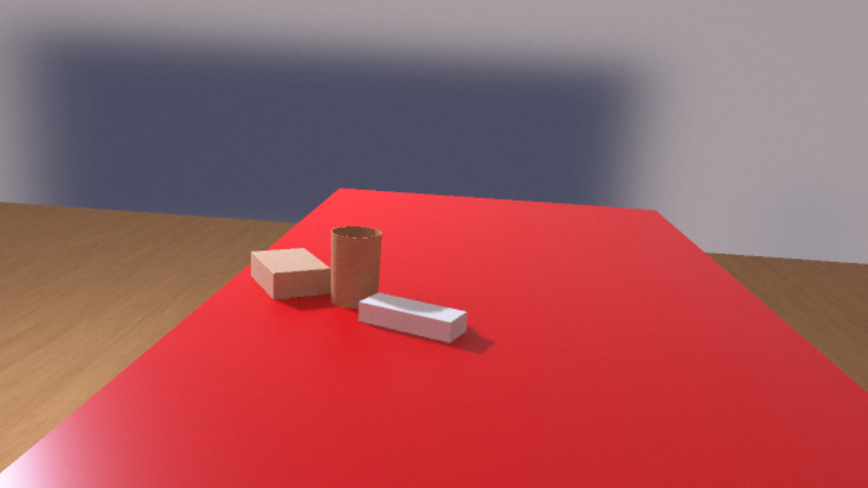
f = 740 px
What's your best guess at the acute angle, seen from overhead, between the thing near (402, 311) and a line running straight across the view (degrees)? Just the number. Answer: 27
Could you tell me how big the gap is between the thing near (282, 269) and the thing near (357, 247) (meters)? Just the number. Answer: 0.008
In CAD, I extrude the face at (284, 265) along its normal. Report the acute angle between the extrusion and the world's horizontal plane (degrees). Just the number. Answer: 89
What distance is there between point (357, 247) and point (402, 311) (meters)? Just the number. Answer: 0.102
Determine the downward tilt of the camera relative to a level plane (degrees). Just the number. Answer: 14
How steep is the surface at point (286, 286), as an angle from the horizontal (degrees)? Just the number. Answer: 90
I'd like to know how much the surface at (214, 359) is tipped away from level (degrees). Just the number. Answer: 0
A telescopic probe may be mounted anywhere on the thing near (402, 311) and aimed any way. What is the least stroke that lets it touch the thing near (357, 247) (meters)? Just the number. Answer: 0.018
